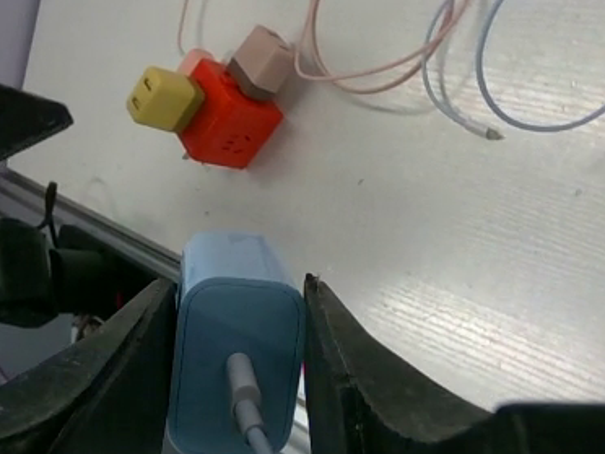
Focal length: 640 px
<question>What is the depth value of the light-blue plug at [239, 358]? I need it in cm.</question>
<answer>Approx. 13.4 cm.</answer>
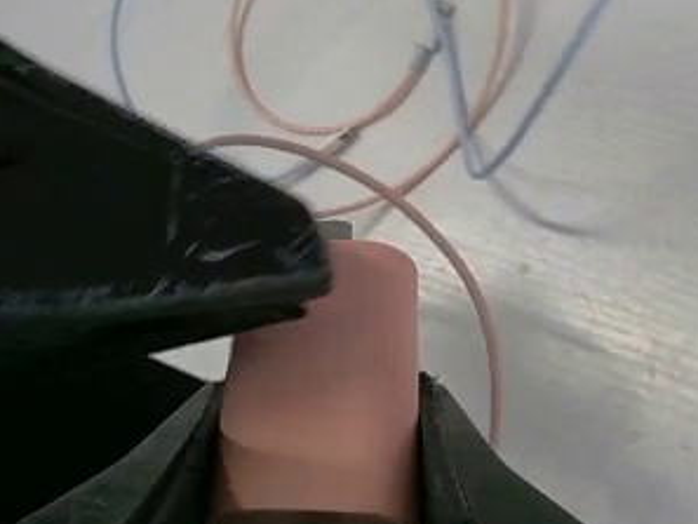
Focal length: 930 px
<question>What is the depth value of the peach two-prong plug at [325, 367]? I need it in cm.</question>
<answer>Approx. 11.8 cm.</answer>
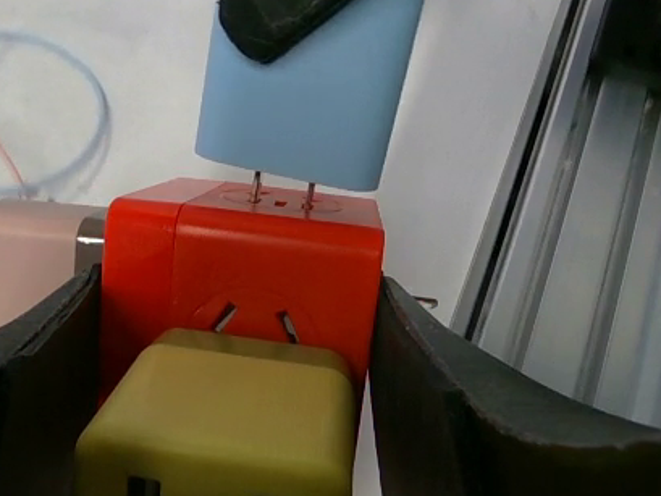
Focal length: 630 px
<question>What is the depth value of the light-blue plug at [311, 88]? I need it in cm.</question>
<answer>Approx. 12.5 cm.</answer>
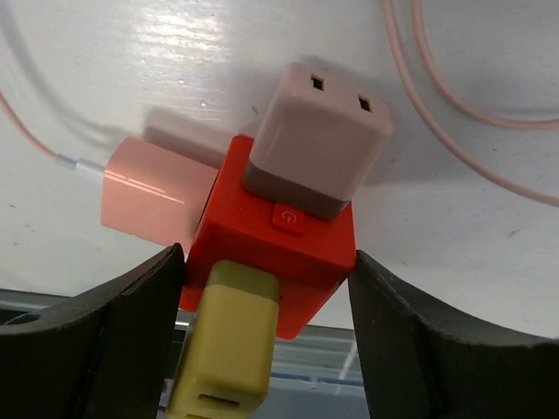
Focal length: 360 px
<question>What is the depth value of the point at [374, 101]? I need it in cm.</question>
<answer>Approx. 12.6 cm.</answer>
